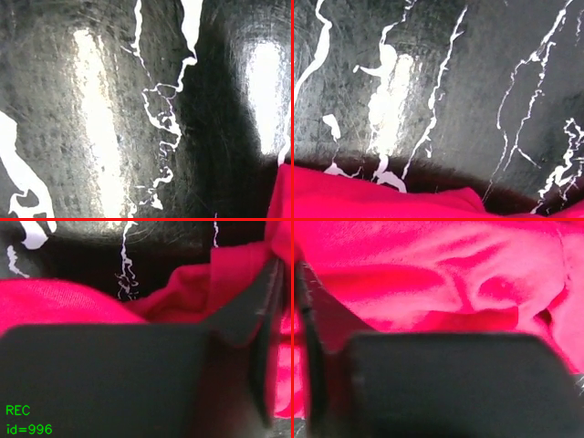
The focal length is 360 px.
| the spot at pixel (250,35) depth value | 4.4 in |
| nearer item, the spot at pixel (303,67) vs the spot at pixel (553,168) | the spot at pixel (303,67) |
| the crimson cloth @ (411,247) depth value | 5.6 in |
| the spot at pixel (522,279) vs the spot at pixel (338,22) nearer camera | the spot at pixel (338,22) |
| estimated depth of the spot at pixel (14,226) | 5.0 in |
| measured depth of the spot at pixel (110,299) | 5.1 in |
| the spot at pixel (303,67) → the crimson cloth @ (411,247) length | 3.1 in |
